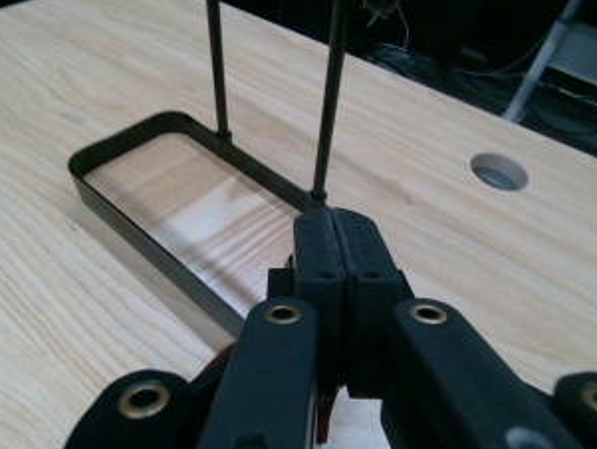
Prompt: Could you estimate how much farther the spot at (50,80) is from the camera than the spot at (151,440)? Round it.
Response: 35 cm farther.

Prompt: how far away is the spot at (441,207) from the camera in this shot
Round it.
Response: Close to 33 cm.

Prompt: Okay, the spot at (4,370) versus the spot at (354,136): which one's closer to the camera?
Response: Should be the spot at (4,370).

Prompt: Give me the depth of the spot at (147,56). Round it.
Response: Close to 45 cm.

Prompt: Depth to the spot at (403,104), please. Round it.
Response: I'd say 43 cm.

